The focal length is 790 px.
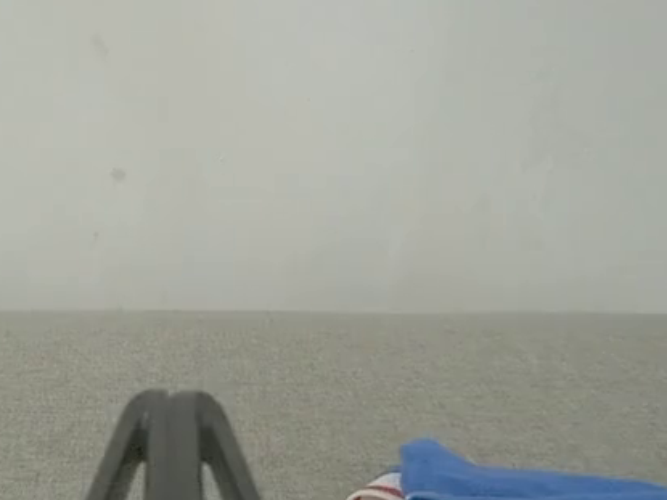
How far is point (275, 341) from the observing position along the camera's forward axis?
0.431 metres

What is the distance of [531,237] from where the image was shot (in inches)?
25.08

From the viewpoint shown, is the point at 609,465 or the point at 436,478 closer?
the point at 436,478

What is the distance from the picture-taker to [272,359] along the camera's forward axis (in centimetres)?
40.6

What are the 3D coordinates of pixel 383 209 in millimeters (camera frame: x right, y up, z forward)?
(34, 29, 609)

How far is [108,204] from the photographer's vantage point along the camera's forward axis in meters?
0.571

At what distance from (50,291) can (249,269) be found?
0.157 m

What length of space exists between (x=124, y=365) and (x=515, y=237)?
1.150ft

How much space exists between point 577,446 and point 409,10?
312mm

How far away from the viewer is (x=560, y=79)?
1.936 ft

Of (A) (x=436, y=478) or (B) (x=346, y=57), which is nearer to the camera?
(A) (x=436, y=478)

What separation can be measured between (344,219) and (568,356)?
0.207 m

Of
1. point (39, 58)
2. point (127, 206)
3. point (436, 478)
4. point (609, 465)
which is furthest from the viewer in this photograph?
point (127, 206)

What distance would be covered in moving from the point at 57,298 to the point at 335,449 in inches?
13.46

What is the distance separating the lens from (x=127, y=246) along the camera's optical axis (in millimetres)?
587

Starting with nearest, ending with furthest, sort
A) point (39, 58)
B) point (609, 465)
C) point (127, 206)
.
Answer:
1. point (609, 465)
2. point (39, 58)
3. point (127, 206)

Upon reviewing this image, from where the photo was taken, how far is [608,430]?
38.0 centimetres

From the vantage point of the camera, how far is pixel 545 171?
618mm

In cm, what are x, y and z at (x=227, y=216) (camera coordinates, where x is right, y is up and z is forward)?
(-7.9, 2.5, 59.0)

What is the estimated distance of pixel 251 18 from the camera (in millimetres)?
537

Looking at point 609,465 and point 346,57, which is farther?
point 346,57

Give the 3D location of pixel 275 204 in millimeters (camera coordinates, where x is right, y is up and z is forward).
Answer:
(-44, 33, 593)

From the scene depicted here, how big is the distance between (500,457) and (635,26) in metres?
0.358
